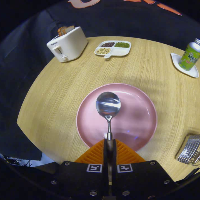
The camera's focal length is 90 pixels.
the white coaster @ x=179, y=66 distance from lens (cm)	23
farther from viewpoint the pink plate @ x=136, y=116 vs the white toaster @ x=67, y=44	white toaster
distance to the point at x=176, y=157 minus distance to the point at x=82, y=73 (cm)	-21
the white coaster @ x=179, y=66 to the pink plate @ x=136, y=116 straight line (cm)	30
